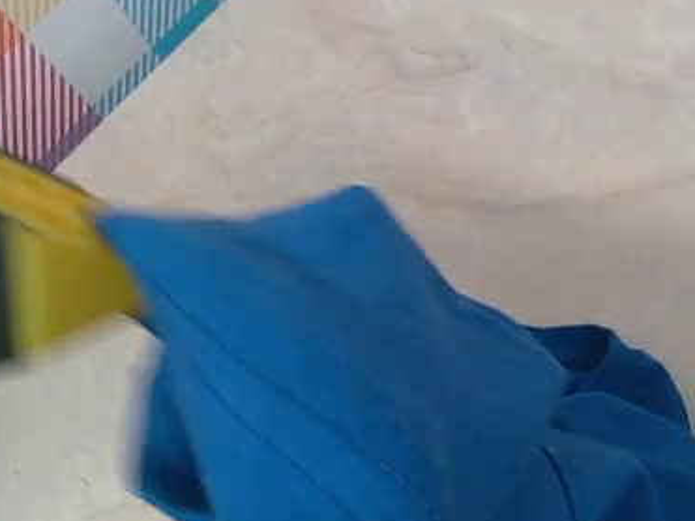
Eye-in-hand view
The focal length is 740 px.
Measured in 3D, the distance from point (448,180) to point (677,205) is 14.4 cm.
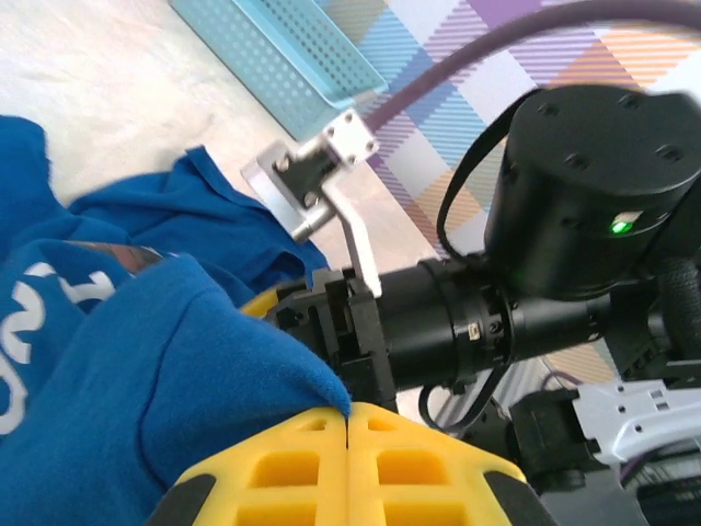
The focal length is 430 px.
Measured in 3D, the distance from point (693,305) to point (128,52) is 57.9 cm.
